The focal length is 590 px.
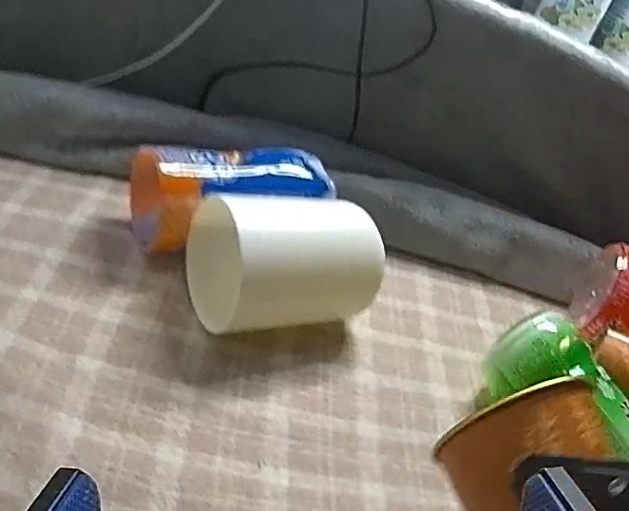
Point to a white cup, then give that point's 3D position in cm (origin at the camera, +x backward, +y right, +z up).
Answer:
(286,276), at (-29.0, -1.4, -1.1)

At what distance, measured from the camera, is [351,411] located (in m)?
0.299

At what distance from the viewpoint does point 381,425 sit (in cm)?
29.8

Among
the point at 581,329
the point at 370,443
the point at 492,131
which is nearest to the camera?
the point at 370,443

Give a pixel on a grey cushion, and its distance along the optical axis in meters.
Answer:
(424,70), 0.421 meters

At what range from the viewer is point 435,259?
0.448 metres

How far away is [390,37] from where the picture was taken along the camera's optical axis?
407 mm

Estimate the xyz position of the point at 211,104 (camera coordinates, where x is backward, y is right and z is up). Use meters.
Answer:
(-0.442, -0.080, 0.119)

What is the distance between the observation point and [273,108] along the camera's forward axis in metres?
0.441

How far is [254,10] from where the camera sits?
1.308 feet

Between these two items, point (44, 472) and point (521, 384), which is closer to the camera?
point (44, 472)

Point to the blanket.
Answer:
(39, 395)

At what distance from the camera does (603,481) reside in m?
0.149

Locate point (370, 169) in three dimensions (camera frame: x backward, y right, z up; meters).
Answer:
(-0.448, 0.043, 0.066)

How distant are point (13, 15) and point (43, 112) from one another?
0.320 feet

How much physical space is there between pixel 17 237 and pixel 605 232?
47.7 centimetres

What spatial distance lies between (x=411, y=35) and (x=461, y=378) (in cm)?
24.5

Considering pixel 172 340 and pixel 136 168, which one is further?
pixel 136 168

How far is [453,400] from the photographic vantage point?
1.088 feet

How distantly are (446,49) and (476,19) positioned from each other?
34 mm
